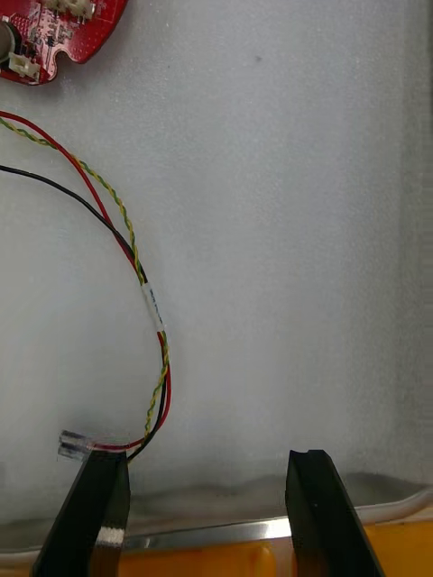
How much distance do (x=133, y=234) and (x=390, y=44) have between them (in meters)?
0.145

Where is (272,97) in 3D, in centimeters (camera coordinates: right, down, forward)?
(2.9, -8.6, 16.0)

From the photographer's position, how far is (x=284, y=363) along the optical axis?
0.186m

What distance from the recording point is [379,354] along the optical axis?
0.190 m

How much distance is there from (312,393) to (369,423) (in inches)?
1.56

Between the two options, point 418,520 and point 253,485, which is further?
point 418,520

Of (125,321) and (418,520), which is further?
(418,520)

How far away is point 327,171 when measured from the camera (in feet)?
0.553

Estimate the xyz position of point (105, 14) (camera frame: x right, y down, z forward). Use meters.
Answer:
(-0.040, -0.105, 0.136)

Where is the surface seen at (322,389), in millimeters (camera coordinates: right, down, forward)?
(61, 55, 191)

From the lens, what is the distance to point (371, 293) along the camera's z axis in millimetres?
183

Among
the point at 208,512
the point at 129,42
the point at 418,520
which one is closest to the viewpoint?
the point at 129,42

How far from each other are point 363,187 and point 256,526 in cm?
17.3

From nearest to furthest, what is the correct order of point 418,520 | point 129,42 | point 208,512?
point 129,42, point 208,512, point 418,520

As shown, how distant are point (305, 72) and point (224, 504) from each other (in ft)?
0.697

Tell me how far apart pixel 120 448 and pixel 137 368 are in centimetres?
4.6

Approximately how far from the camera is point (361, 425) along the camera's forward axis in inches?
7.79

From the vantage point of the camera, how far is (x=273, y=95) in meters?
0.160

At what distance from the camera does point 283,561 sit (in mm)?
217

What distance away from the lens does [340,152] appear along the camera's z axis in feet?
0.549

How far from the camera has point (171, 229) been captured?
16.8cm

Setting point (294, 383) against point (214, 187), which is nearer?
point (214, 187)

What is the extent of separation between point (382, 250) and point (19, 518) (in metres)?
0.236
